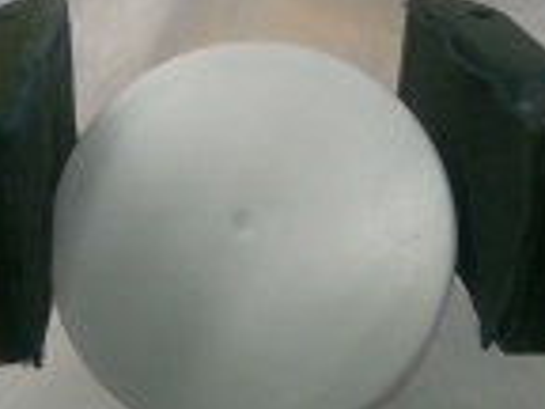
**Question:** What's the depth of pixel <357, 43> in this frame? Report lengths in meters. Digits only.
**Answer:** 0.195

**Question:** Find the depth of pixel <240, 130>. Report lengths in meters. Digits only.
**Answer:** 0.097

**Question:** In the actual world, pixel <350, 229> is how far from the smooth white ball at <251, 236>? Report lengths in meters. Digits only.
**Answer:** 0.011

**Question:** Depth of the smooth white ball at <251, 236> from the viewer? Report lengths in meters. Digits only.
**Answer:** 0.094

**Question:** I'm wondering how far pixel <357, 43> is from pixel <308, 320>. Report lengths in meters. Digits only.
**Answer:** 0.115

